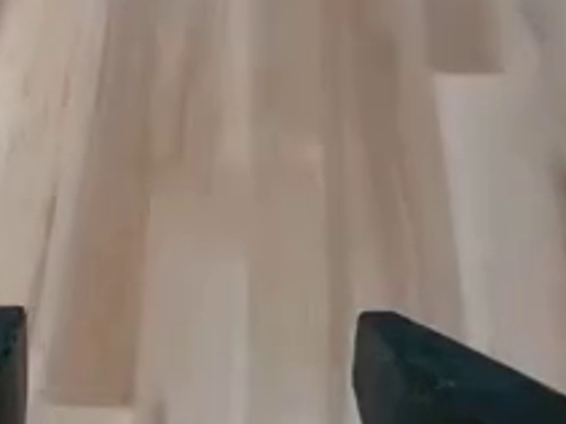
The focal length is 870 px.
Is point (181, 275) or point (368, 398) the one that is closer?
point (368, 398)

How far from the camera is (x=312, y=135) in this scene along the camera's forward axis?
1.377ft

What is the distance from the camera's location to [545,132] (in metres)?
0.43

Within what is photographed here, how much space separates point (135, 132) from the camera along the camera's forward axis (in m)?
0.42

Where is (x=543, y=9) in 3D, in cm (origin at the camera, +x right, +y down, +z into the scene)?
(12.8, -10.2, 47.0)

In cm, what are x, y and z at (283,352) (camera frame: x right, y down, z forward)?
(-0.1, 5.7, 35.8)

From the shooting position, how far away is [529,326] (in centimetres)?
37.1

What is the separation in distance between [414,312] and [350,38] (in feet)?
0.51

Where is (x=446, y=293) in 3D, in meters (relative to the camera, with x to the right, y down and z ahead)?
(0.065, 0.034, 0.377)

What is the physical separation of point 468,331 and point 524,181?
8.1 cm

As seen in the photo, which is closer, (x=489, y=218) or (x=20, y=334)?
(x=20, y=334)

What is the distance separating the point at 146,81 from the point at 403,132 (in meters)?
0.13

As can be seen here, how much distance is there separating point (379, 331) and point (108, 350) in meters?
0.27

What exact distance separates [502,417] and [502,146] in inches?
13.86

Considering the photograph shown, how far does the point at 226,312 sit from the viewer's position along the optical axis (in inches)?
14.41

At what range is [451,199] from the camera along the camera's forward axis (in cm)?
40.3

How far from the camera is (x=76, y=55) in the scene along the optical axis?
1.455ft

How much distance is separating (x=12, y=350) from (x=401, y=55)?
0.38 m

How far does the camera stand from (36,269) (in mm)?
372

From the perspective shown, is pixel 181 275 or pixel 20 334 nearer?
pixel 20 334

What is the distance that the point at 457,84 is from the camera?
17.32 inches
